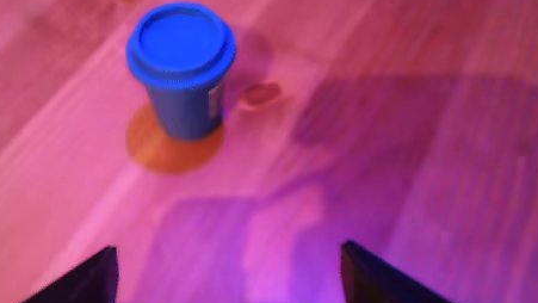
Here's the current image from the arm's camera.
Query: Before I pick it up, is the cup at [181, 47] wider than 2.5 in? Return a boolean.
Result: false
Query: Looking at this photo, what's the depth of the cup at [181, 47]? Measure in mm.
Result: Depth: 173 mm.
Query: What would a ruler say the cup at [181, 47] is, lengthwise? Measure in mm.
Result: It comes to about 46 mm.
